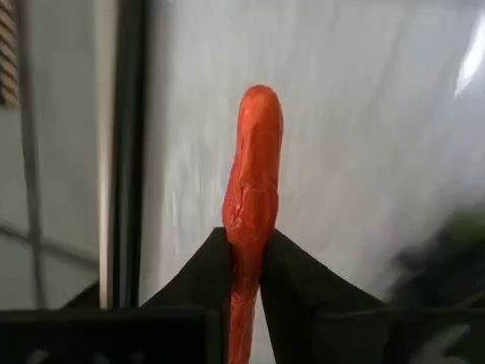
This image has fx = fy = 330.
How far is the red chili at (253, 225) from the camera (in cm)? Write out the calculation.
Actual size: about 1.4 cm
Endpoints: (222, 220), (274, 229)
Apparent size = sqrt((274 - 222)^2 + (229 - 220)^2) = 53 px
Distance from the camera = focal length * actual size / apparent size = 330 * 1.4 / 53 = 8.7 cm
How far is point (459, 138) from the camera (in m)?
0.163
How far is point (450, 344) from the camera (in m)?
0.036
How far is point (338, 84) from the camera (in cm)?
17.7
